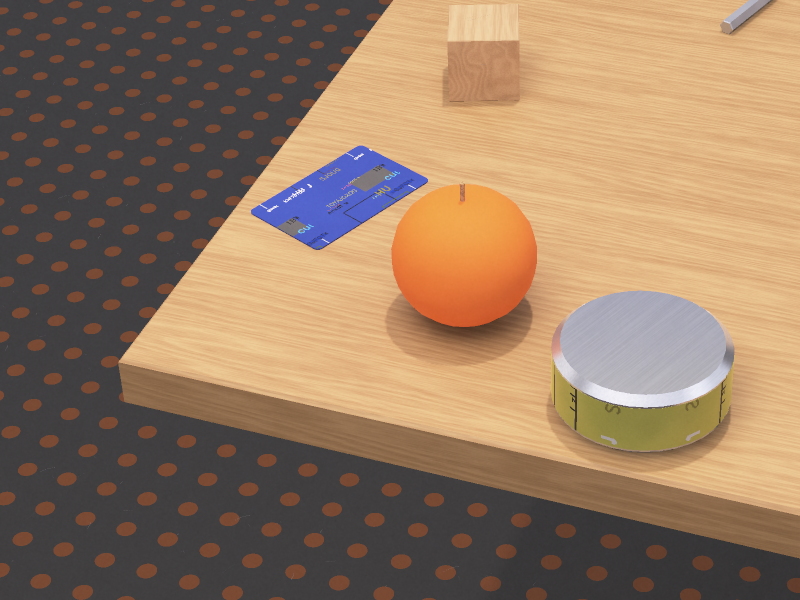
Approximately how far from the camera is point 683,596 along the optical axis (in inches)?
85.64

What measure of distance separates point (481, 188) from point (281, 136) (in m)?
1.902

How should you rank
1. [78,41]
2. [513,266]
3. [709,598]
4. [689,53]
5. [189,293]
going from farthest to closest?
[78,41]
[709,598]
[689,53]
[189,293]
[513,266]

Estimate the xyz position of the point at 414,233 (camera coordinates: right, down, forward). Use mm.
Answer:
(7, -32, 1003)

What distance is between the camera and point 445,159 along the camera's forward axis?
1.154 meters

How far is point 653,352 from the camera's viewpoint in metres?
0.958

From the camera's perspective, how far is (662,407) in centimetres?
93.5

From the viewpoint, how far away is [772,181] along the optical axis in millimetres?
1124

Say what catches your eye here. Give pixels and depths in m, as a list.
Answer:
- card [339, 197]: 1.127 m
- can [642, 371]: 0.948 m

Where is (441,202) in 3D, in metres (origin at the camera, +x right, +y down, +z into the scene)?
(0.020, -0.047, 1.008)

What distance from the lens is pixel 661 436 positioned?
0.945 metres

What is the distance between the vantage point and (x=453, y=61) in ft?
3.884

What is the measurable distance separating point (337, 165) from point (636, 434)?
0.286 meters

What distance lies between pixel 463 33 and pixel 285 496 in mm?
1210

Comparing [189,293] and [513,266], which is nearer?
[513,266]

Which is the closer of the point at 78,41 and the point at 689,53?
the point at 689,53

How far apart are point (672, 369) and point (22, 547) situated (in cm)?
145.1

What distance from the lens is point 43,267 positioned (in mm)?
2681
